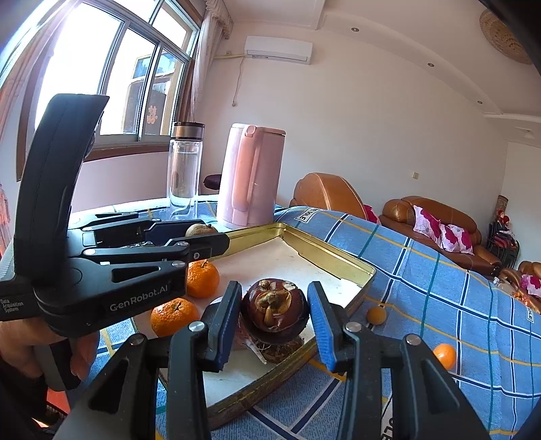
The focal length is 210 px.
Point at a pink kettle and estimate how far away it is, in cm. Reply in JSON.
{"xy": [250, 174], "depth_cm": 36.1}
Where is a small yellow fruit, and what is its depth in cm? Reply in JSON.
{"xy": [376, 315], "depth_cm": 23.0}
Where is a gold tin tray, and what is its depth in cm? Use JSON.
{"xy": [324, 256], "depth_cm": 33.4}
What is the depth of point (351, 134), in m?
2.20
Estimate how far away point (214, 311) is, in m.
0.09
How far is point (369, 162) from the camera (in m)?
2.30
